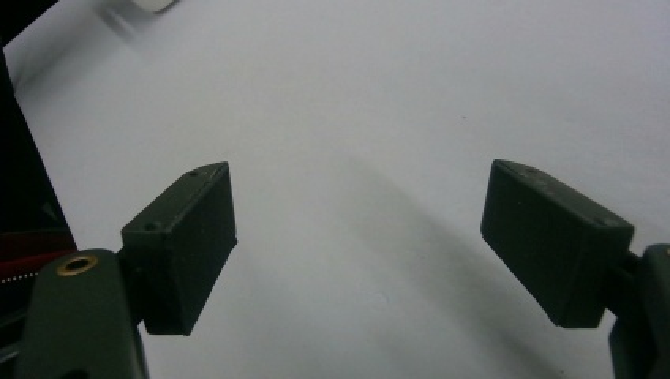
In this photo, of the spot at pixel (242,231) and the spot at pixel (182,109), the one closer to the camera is the spot at pixel (242,231).
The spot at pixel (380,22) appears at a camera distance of 208 mm.
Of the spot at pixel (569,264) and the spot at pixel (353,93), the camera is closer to the spot at pixel (569,264).
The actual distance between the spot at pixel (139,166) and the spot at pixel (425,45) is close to 194 mm.
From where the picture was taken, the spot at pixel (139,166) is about 226 mm away.
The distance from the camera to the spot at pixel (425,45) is 187 mm.
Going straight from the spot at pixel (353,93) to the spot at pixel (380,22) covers 55 mm.
